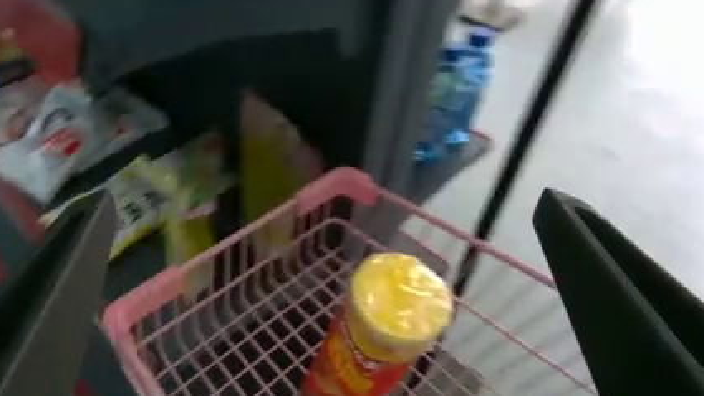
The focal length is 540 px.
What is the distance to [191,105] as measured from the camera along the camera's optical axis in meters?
0.871

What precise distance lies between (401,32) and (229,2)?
230 millimetres

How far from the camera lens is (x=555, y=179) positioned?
6.338 ft

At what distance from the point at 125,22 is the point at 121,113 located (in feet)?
1.984

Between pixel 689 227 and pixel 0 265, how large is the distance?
2.014m

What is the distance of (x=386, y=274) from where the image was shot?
38.0 cm

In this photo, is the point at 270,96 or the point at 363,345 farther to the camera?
the point at 270,96

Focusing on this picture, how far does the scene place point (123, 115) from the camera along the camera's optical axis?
89.2cm

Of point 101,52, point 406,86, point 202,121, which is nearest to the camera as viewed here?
point 101,52

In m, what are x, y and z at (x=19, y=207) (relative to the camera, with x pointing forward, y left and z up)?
(0.735, 0.484, -0.014)

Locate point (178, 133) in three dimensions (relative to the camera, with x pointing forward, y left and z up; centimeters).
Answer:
(91.1, 29.9, 11.1)

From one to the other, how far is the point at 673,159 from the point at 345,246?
1889 millimetres

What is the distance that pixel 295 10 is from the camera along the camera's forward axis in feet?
1.541

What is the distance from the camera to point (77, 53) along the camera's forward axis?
332 mm

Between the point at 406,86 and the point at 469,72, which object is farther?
the point at 469,72

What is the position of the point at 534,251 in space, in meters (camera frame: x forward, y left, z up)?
(1.656, -0.523, -0.158)

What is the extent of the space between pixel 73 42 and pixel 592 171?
1.961 metres

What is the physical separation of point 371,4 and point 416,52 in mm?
110

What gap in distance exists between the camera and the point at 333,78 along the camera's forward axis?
0.613 m

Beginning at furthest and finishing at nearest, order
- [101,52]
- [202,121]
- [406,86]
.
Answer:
[202,121] > [406,86] > [101,52]

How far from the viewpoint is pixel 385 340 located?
0.356 metres

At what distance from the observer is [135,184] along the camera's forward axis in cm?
77.4
